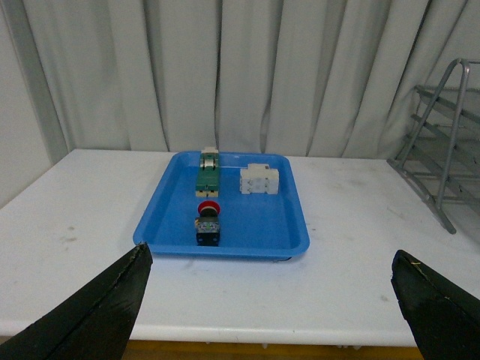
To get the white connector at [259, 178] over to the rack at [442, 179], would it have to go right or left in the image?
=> Right
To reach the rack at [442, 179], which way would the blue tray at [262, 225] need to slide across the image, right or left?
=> Right
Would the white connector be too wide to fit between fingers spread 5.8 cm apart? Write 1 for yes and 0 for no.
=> 1
